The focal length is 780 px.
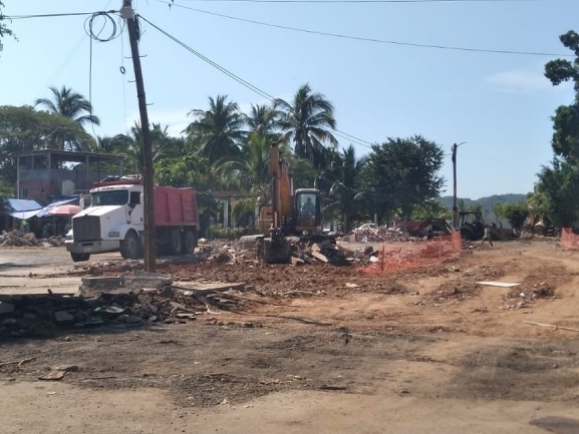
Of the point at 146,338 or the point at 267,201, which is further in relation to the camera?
the point at 267,201

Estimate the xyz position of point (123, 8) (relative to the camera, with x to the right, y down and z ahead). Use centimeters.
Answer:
(-415, -522, 1952)

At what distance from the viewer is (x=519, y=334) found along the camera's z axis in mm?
12186

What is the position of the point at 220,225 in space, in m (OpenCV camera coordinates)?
(-5.21, 0.61, 58.50)

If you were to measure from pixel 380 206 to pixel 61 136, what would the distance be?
30.3 metres

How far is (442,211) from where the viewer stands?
76.7 metres

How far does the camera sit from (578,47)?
40135mm

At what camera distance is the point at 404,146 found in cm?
6685

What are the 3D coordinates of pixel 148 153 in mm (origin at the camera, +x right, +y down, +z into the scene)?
(-3682, -1645, 20206)

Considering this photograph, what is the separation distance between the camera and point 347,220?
67.1m

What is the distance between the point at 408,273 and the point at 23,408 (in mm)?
16239

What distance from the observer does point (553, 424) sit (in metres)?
7.08

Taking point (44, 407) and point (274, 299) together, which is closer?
point (44, 407)

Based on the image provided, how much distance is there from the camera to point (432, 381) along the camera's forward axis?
28.8ft

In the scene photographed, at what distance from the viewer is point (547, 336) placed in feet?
39.2

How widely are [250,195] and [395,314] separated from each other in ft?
126

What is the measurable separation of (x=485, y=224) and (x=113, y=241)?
3220 centimetres

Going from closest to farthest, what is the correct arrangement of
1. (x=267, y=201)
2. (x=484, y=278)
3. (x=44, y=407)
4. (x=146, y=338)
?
(x=44, y=407) → (x=146, y=338) → (x=484, y=278) → (x=267, y=201)

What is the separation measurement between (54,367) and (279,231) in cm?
1812

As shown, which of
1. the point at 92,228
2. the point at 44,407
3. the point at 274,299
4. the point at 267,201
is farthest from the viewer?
the point at 267,201

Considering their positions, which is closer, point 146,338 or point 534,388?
point 534,388

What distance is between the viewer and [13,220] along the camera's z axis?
2455 inches

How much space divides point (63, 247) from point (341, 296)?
35310mm
